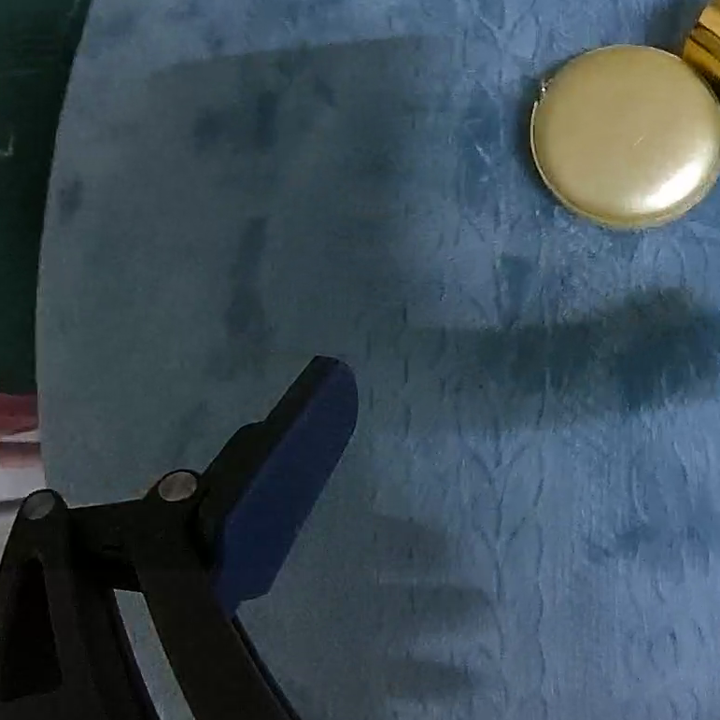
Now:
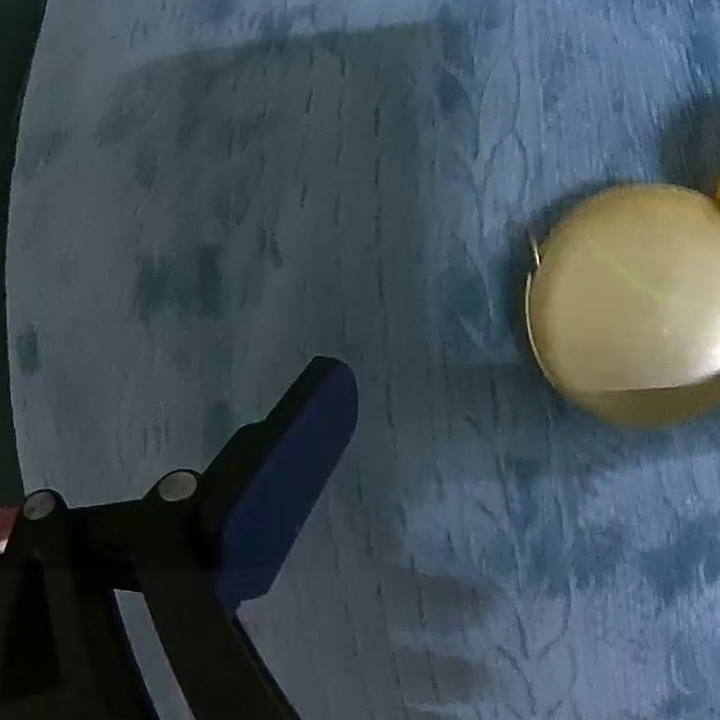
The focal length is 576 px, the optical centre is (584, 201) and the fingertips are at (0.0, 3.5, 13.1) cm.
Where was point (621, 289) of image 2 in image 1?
[605, 120]
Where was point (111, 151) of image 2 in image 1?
[182, 26]
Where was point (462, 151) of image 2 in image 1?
[490, 23]
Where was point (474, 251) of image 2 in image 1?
[493, 94]
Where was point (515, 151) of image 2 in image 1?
[532, 25]
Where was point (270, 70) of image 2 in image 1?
out of view
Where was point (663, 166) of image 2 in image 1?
[647, 42]
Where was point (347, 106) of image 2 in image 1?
out of view
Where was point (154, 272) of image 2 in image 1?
[213, 116]
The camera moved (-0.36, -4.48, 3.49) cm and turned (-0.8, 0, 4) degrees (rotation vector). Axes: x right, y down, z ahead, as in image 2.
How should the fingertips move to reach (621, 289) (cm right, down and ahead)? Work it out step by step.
In image 1: (605, 120)
Lens distortion: small
With the camera's turn undone = (605, 120) rotated by (0.8, 0, -4) degrees = (599, 111)
Disparity in y = 111 - 289 = -178 px
Pixels from centre = 111 - 201 = -90 px
Depth = (focal length * move down - pixels from centre * move ahead) / disparity = (576 * (-4.48) - (-90) * 3.49) / (-178) = (-2580.48 - (-314.1)) / (-178) = -2266.38 / (-178) = 12.7 cm
Right of the camera = (x - centre x) * depth / focal length = (621 - 584) * 12.7 / 576 = 0.8 cm
Down from the camera = (y - centre y) * depth / focal length = (289 - 201) * 12.7 / 576 = 1.9 cm
Offset = (right, down, depth) - fingertips = (0.8, 1.9, 12.7) - (0.0, 3.5, 13.1) = (0.8, -1.6, -0.4) cm
Would closing now pinch that exact spot? maybe
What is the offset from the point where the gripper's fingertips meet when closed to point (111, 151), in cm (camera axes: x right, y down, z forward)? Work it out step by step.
In image 1: (182, 26)
Lens distortion: too large to triangulate
Estimated depth ≈ 14.7 cm
Right of the camera ≈ -16.2 cm
Down from the camera ≈ -1.7 cm
Offset = (right, down, depth) - fingertips = (-16.2, -1.7, 14.7) - (0.0, 3.5, 13.1) = (-16.2, -5.2, 1.6) cm
Would closing now pinch that exact spot? no
